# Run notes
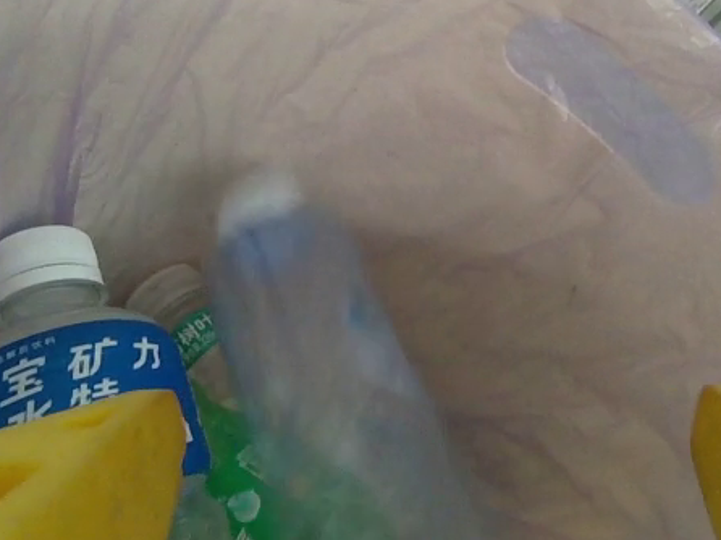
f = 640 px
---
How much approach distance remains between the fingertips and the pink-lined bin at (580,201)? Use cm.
roughly 14.9 centimetres
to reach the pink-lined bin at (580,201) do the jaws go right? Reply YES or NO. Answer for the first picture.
YES
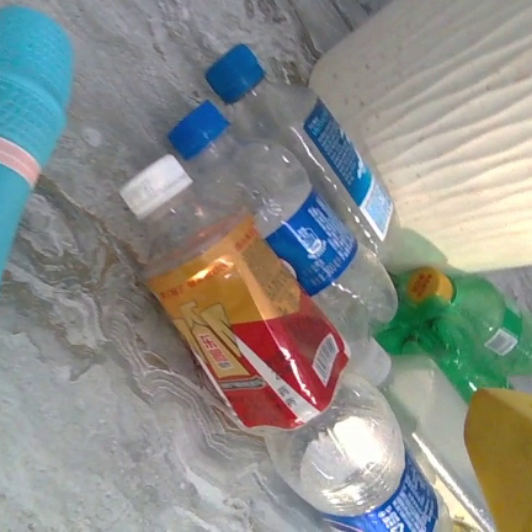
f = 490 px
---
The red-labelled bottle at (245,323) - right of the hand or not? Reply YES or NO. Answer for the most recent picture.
YES
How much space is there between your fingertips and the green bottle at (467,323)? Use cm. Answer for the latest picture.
roughly 29.4 centimetres
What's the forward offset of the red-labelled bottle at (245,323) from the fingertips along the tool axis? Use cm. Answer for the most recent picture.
roughly 9.8 centimetres
